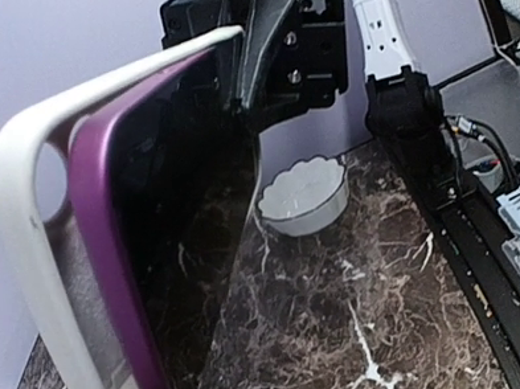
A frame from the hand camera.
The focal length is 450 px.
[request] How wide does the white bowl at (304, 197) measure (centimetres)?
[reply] 12.7cm.
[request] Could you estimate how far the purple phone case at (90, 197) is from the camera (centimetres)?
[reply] 7.0cm.
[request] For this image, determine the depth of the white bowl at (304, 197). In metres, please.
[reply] 0.629m.
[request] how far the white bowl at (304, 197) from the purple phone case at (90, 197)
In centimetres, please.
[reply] 56.9cm.
